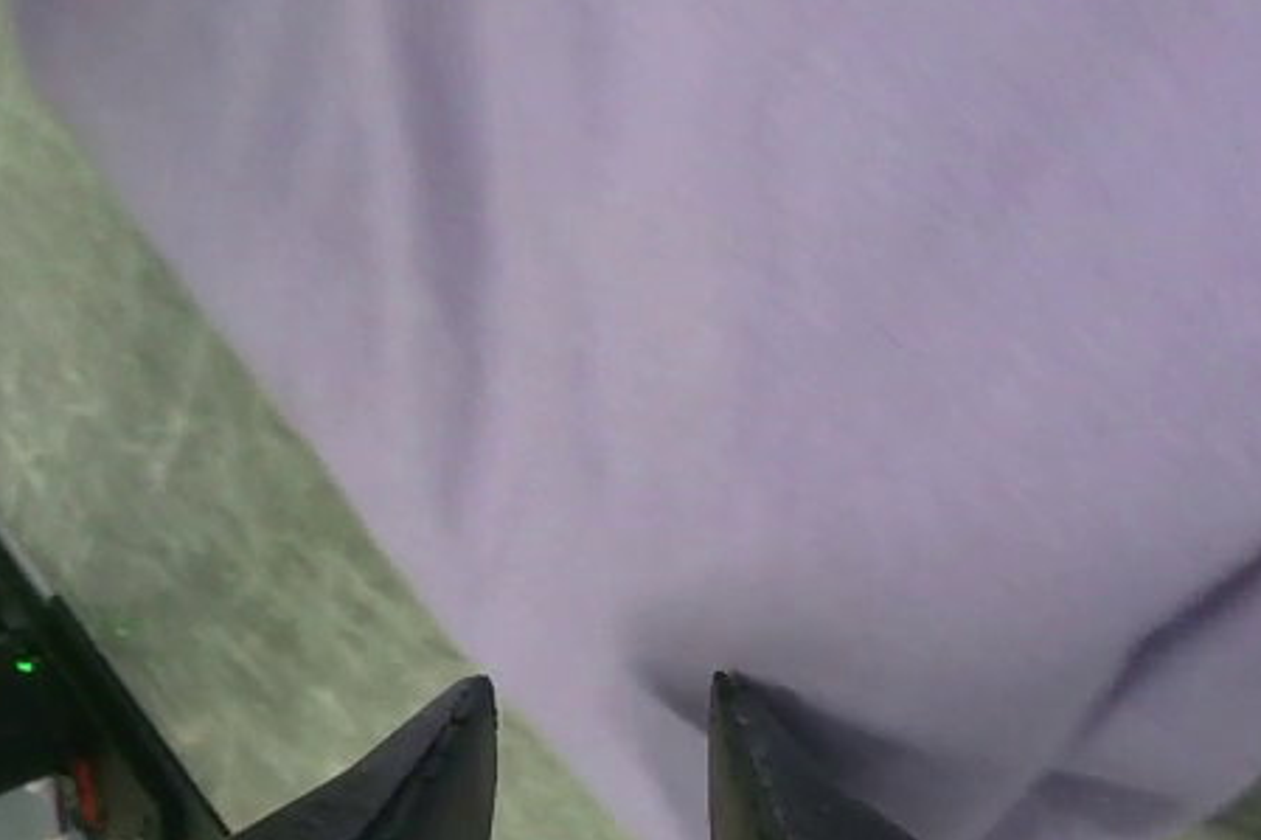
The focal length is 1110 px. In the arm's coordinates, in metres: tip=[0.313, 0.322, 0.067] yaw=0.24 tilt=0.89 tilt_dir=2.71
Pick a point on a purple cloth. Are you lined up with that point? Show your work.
Purple cloth: pixel (947, 318)
Where the gripper would land if lowered vertically: (683, 664)
Gap right in the image ≈ 0.035 m
Gap up in the image ≈ 0.052 m
Image right, in the arm's axes = (cos(yaw), sin(yaw)) = (cos(0.24), sin(0.24)) = (0.971, 0.238)
Image up, in the arm's axes = (-sin(yaw), cos(yaw)) = (-0.238, 0.971)
Move = gap right × image right + gap up × image up = 0.035 × (0.971, 0.238) + 0.052 × (-0.238, 0.971) = (0.022, 0.059) m
New position = tip + move = (0.313, 0.322) + (0.022, 0.059) = (0.335, 0.381) m
Length of the move = √(0.022² + 0.059²) = 0.063 m
Lined up (within 0.02 m)? 0.063 ≥ 0.02, so no
